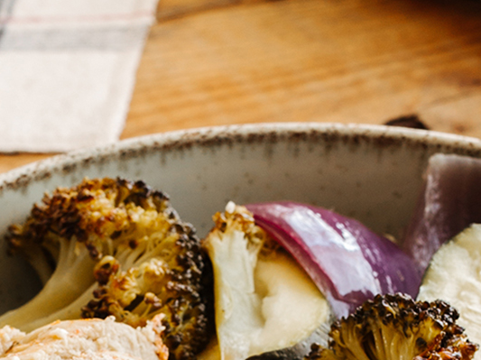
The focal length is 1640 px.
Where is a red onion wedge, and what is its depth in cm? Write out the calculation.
Location: (339, 253)
Edge pixels: (248, 205), (417, 295)
Size in the image = √((417 - 248)² + (295 - 205)²) = 191 px
Real size ≈ 4.6 cm
Distance = focal length · real size / size in the image = 1640 · 4.6 / 191 = 39.5 cm
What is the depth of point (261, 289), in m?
0.392
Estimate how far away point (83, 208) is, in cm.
40.3
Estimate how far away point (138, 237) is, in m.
0.401
